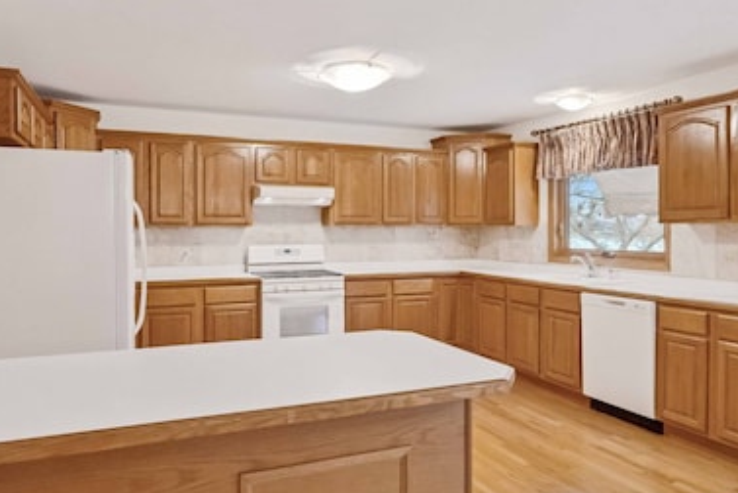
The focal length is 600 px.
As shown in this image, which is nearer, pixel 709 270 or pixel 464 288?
pixel 709 270

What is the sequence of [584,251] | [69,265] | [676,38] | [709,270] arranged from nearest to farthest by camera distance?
1. [69,265]
2. [676,38]
3. [709,270]
4. [584,251]

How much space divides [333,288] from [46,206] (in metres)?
2.73

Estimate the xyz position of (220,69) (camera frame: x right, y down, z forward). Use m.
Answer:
(-0.98, -1.17, 3.90)

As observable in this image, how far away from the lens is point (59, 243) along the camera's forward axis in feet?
8.73

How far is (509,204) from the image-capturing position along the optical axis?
18.2 feet

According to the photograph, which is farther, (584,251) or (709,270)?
(584,251)

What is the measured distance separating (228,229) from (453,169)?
2.26 m

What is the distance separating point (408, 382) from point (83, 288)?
1804 millimetres

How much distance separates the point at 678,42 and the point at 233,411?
10.5 ft

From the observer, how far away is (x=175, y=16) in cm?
292

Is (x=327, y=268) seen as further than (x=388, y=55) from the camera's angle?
Yes

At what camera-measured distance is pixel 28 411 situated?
130 centimetres

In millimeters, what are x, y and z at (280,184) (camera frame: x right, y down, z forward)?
(-784, -549, 5269)

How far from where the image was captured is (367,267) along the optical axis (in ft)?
19.3

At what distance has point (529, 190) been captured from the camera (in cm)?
557

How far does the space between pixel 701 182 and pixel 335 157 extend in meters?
3.00

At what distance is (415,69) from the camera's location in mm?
3855

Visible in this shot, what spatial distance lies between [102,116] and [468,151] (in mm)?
3346

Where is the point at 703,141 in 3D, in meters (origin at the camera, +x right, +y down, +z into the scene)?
(2.06, -0.65, 3.67)

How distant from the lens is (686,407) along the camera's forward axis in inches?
137

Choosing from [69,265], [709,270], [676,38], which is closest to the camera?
[69,265]

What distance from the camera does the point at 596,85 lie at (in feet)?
14.1
